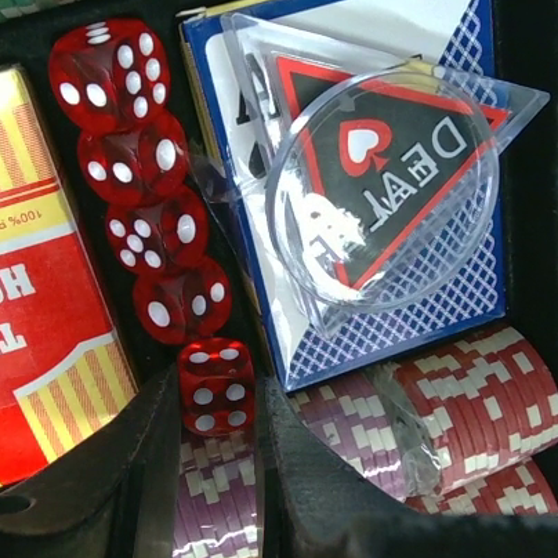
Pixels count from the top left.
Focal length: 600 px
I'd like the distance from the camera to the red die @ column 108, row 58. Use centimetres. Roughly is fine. approx. 11 cm
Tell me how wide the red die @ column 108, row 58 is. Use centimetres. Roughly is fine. approx. 2 cm
